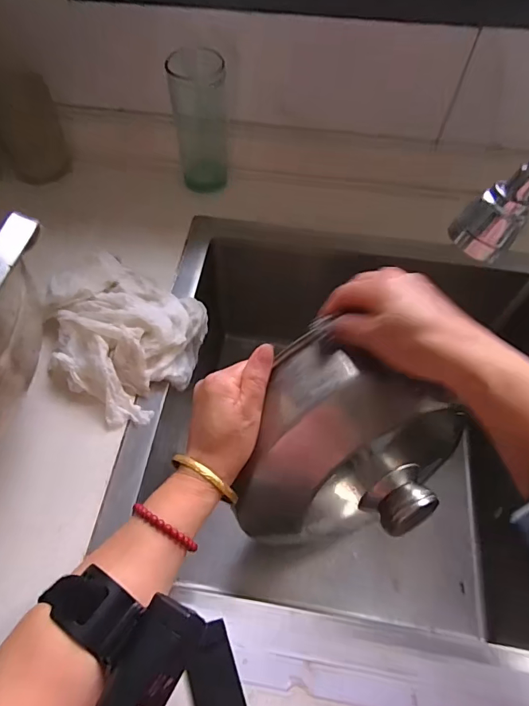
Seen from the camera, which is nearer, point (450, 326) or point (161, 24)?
point (450, 326)

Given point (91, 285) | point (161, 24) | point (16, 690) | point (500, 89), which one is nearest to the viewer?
point (16, 690)

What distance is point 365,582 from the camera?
50.7 centimetres

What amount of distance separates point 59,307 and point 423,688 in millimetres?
419

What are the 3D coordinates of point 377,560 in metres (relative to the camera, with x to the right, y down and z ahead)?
(0.132, 0.242, 0.513)

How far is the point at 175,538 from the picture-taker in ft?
0.975

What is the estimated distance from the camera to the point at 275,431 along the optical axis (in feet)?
1.106

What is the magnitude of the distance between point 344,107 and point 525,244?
323 millimetres

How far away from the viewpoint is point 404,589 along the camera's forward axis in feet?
1.652

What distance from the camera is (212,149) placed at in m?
0.512

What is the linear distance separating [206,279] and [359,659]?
407 millimetres

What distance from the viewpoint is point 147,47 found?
2.046 ft

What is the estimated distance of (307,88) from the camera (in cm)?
52.3

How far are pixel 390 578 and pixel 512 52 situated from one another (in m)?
0.562

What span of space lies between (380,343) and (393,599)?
362 millimetres

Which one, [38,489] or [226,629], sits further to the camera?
[38,489]

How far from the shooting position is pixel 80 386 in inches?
15.12

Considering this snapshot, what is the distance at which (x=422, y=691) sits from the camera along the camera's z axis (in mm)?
288

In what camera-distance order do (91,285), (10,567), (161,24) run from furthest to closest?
(161,24), (91,285), (10,567)

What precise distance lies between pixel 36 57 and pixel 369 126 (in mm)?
419

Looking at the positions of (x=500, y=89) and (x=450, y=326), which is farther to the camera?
(x=500, y=89)

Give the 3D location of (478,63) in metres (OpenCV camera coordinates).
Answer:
(0.212, -0.287, 0.453)

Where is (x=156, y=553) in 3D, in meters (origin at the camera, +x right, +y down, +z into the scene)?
(-0.073, 0.135, 0.290)
